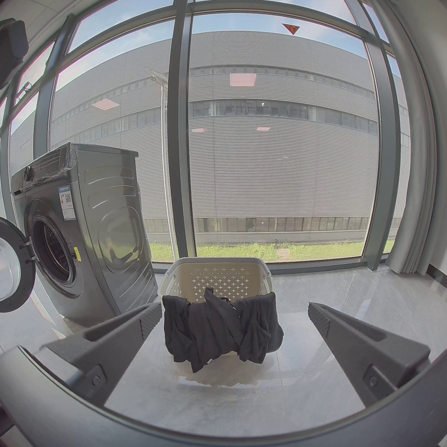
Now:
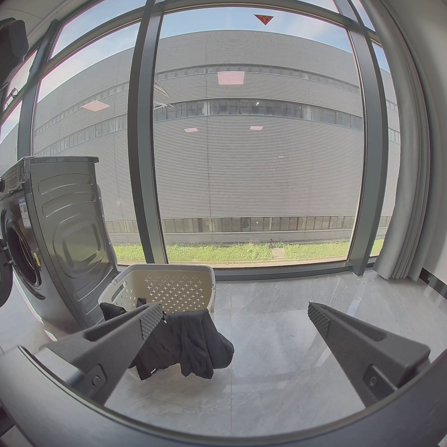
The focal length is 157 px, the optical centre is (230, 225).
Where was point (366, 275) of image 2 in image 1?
[380, 270]
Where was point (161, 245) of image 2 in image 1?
[192, 242]
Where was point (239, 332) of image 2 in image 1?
hidden
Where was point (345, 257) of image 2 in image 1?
[359, 254]
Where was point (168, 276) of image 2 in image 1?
[216, 268]
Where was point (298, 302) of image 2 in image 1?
[323, 294]
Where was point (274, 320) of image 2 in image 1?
[305, 309]
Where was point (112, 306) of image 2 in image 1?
[176, 298]
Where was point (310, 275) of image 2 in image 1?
[330, 269]
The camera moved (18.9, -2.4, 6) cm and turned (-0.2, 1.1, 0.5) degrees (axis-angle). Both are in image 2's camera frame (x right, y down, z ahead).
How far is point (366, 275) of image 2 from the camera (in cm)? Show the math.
In image 1: (380, 270)
Lens distortion: too large to triangulate
Depth ≈ 97.9 cm
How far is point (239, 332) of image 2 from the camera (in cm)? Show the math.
In image 1: hidden, so can't triangulate
Depth ≈ 67.3 cm
